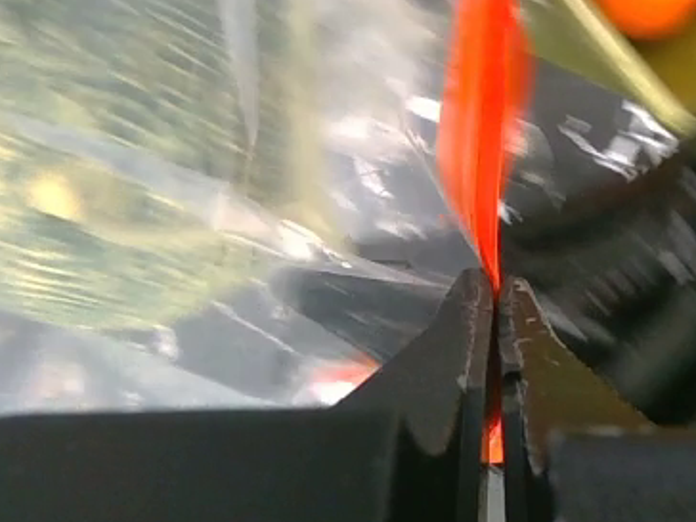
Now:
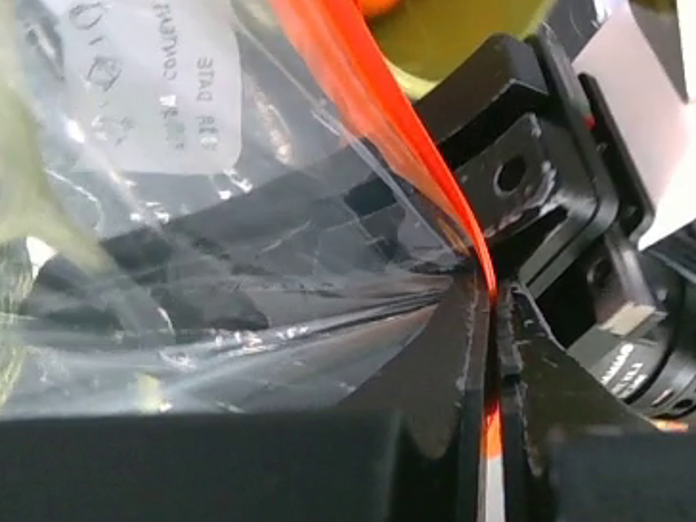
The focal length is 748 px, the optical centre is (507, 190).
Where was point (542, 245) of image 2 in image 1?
moved
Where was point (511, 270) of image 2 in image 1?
moved
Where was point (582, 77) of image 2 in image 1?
moved
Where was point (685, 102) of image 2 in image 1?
moved
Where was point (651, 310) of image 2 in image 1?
moved
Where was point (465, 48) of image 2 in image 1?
out of view
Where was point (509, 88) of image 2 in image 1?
moved
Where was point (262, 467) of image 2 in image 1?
on the gripper
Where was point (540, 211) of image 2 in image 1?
moved
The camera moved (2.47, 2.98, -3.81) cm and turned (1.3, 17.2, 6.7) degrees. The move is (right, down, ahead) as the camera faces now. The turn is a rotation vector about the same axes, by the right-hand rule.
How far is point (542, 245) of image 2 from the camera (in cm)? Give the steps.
In image 1: it moved, so can't triangulate
Depth ≈ 14.8 cm
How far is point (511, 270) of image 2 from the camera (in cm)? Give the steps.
In image 1: it moved, so can't triangulate
Depth ≈ 15.1 cm
